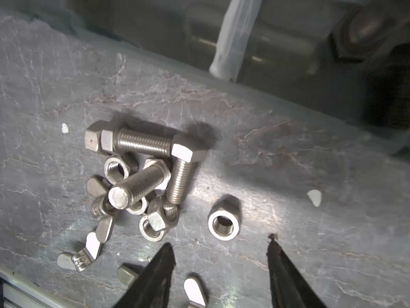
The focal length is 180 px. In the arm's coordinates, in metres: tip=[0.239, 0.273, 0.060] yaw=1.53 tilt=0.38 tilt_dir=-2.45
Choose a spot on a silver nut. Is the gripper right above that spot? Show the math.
Silver nut: pixel (223, 223)
Spot straight below the gripper: (230, 214)
Gap right in the picture ≈ -0.007 m
Gap up in the picture ≈ -0.015 m
Picture right, in the arm's axes = (cos(yaw), sin(yaw)) = (cos(1.53), sin(1.53)) = (0.041, 0.999)
Picture up, in the arm's axes = (-sin(yaw), cos(yaw)) = (-0.999, 0.041)
Move = gap right · picture right + gap up · picture up = -0.007 · (0.041, 0.999) + (-0.015) · (-0.999, 0.041) = (0.015, -0.008) m
Goal = tip + move = (0.239, 0.273) + (0.015, -0.008) = (0.254, 0.265) m
Length of the move = √(0.015² + (-0.008)²) = 0.017 m
Lined up (within 0.02 m)? 0.017 < 0.02, so yes
